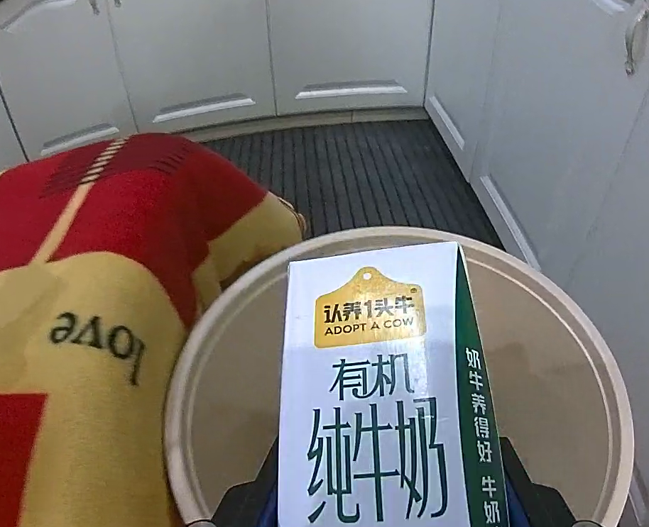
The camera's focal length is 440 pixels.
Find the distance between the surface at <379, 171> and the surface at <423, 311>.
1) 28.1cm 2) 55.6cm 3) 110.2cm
3)
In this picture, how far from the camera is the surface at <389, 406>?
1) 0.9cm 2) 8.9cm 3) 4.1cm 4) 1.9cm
2)
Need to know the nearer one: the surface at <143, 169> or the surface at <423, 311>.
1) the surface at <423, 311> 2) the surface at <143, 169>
1)
